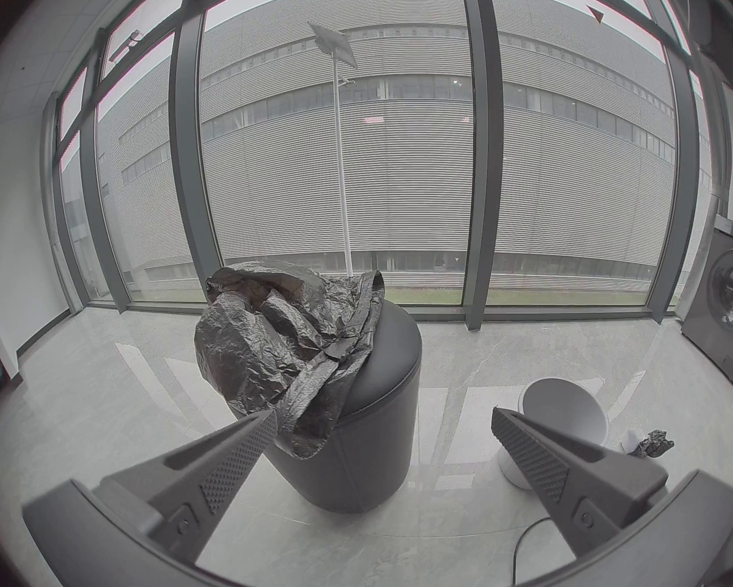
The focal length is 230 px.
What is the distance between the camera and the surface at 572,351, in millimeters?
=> It's about 450 millimeters away.
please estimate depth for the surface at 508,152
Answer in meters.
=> Around 0.528 meters.
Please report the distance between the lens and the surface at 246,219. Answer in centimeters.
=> 81.9 centimeters.
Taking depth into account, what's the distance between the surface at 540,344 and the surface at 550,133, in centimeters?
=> approx 61.6 centimeters
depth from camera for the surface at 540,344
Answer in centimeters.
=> About 49.5 centimeters.
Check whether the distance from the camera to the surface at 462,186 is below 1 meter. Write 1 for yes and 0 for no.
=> 1
